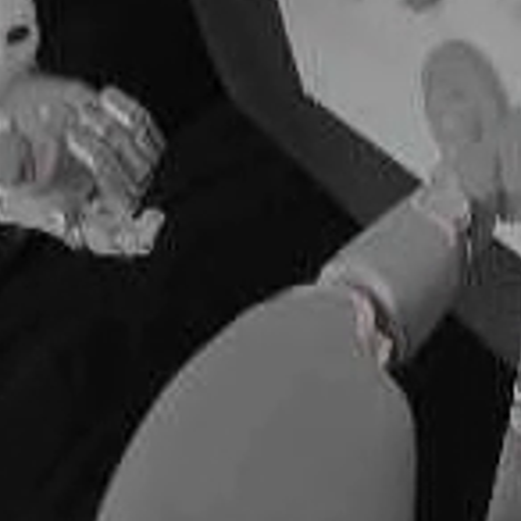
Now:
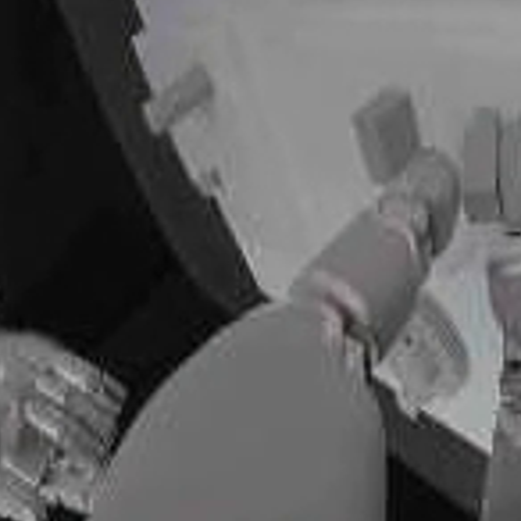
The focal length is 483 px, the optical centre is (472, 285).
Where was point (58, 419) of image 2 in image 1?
[98, 149]
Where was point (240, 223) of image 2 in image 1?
[295, 4]
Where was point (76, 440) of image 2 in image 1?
[112, 176]
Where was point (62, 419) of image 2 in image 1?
[102, 150]
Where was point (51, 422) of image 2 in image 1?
[91, 152]
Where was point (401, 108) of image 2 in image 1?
out of view
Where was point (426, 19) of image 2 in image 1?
out of view
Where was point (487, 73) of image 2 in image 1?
out of view
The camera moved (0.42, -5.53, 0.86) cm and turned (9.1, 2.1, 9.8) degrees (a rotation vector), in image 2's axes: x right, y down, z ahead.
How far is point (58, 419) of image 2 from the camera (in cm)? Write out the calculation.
Match in image 1: (98, 149)
Lens distortion: too large to triangulate
Estimated depth: about 22.1 cm
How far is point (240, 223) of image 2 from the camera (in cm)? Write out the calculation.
Match in image 1: (295, 4)
Lens distortion: too large to triangulate
Estimated depth: about 35.5 cm
